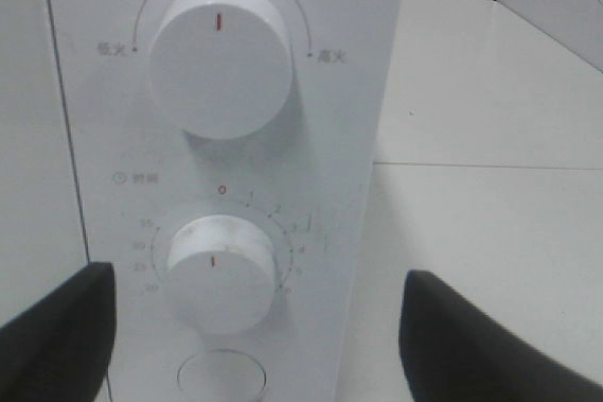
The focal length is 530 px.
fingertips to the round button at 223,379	88 millimeters.
